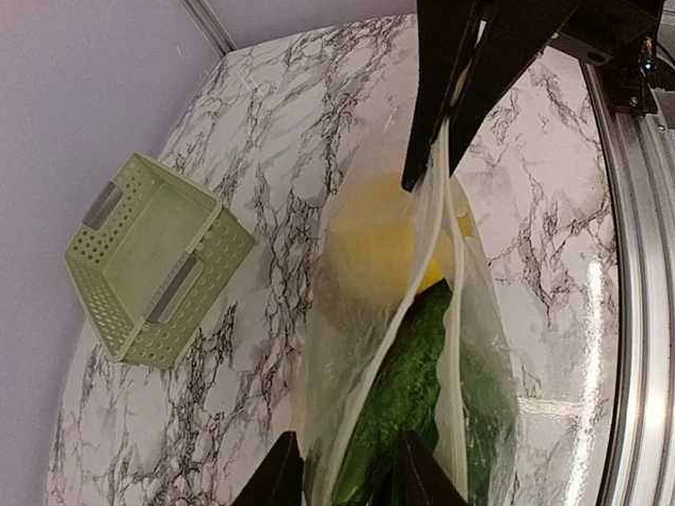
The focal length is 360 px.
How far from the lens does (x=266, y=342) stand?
35.3 cm

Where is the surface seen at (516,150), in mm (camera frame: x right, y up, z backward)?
(192, 111, -345)

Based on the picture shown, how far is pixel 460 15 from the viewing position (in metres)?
0.075

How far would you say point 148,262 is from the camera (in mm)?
478

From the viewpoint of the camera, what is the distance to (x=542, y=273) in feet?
0.926

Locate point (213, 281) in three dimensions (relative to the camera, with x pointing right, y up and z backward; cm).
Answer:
(-13.8, -3.2, -38.5)

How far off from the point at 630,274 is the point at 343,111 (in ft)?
1.304

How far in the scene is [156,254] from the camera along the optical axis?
0.478 meters

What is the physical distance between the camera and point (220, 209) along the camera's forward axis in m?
0.343

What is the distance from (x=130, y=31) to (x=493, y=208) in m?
0.699

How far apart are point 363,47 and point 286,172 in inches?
10.80

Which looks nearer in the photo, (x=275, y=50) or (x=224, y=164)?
(x=224, y=164)

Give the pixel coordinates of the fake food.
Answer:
(371, 242)

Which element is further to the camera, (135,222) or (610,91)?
(135,222)

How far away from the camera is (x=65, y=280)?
0.480m

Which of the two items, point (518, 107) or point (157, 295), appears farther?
point (518, 107)

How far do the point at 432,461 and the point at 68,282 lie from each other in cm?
62.7

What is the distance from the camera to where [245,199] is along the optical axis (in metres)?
0.458
